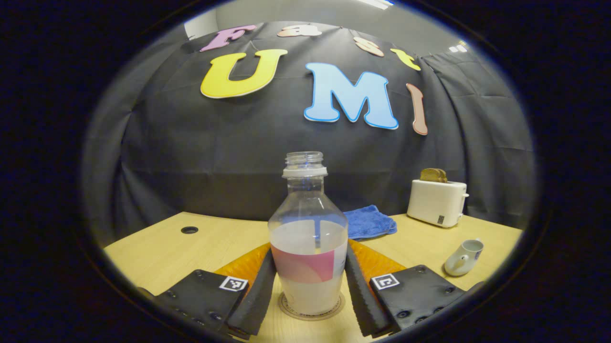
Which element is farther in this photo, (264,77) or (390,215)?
(390,215)

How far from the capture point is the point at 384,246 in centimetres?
32.0

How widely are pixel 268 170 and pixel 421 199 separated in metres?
0.586

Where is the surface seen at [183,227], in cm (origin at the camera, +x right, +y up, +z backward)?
(-39.7, -19.8, -34.3)

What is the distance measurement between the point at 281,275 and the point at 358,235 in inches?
12.88

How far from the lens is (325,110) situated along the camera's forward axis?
495 millimetres

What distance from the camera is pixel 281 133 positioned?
484 millimetres

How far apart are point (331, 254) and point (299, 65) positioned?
0.696 metres

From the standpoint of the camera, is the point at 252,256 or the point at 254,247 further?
the point at 254,247

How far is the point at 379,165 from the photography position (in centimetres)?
53.5

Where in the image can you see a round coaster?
(311,316)

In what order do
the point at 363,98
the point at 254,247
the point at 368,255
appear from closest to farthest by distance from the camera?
the point at 368,255 < the point at 254,247 < the point at 363,98

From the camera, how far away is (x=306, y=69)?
0.486 meters

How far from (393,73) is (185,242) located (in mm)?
1172

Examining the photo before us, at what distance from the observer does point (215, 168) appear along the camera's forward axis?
0.455 m

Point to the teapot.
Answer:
(463, 257)

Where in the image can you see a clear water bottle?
(308, 237)

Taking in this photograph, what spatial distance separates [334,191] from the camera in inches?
20.51

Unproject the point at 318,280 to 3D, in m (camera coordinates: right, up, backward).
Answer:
(0.010, -0.093, -0.090)

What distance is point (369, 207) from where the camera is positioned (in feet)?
1.751
